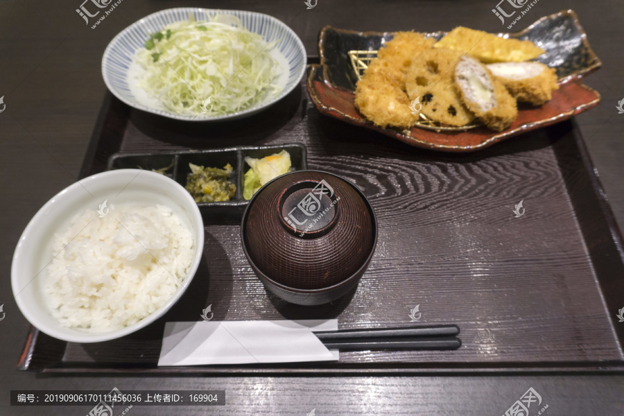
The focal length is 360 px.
**The black ceramic plate @ (529, 118) from the pair of chopsticks @ (393, 339), distance?**
235 millimeters or so.

**Looking at this photo, what's the depth of the pair of chopsticks @ (393, 339)?**
I'd estimate 234 millimeters.

**i need the depth for the blue rimmed ceramic bowl @ (156, 21)**
Its depth is about 358 millimeters.

**Check: the white rice bowl @ (107, 256) nearer than 300 millimeters to camera? Reply YES or NO.**
YES

**Of the bowl of shredded cabbage @ (203, 63) and the rectangular divided dish @ (213, 162), which sits deeper in the scene?**
That's the bowl of shredded cabbage.

**From the camera, how far is the black ceramic plate @ (529, 118)?**
Depth: 325 millimeters.

**what depth is the spot at (579, 256) at**
Looks like 267 millimeters.

